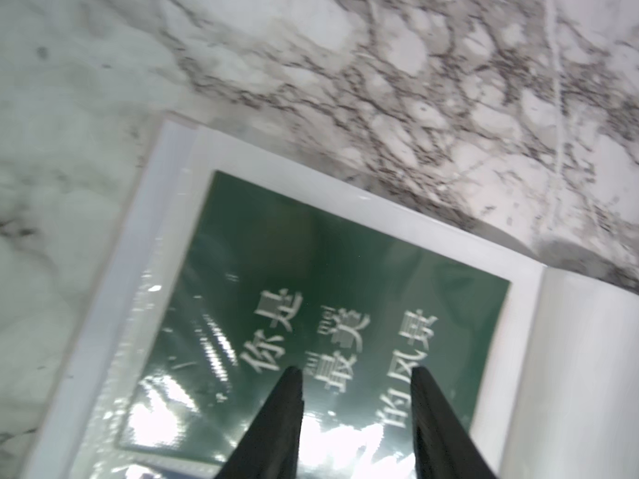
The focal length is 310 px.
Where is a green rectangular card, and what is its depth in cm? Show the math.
Pixel: (299, 288)
Endpoints: (167, 308), (470, 419)
Span in pixels = sqrt((470 - 167)^2 + (419 - 308)^2) = 323 px
True span ≈ 13.9 cm
Distance = focal length * true span / span in pixels = 310 * 13.9 / 323 = 13.3 cm
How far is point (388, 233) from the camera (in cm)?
13.6
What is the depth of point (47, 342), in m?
0.111
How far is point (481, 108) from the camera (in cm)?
16.3
